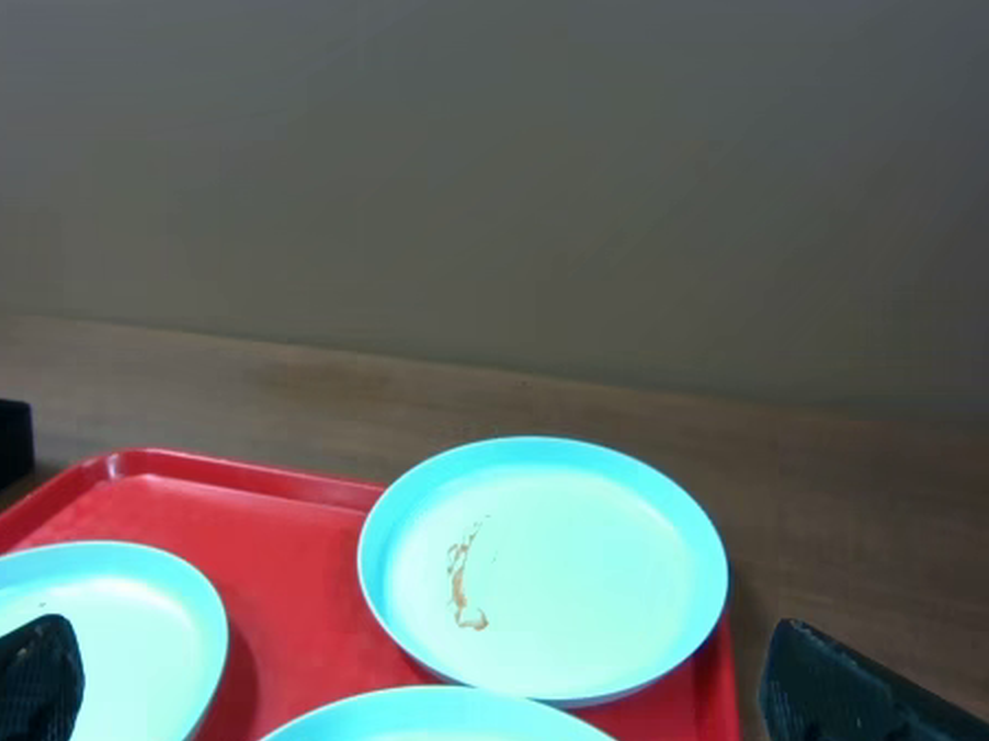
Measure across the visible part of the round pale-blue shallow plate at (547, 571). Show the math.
Physical span ≈ 18.4 cm
Opposite edges: (364, 530), (722, 605)
Span in the image = √((722 - 364)² + (605 - 530)²) = 366 px
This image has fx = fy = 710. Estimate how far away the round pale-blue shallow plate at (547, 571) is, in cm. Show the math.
Distance = focal length · physical span / span in the image = 710 · 18.4 / 366 = 35.7 cm
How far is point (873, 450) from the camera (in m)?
0.51
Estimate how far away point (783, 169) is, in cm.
51.7
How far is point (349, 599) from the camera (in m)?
0.37
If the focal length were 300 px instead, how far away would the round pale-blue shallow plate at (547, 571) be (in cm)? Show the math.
Distance = focal length · physical span / span in the image = 300 · 18.4 / 366 = 15.1 cm
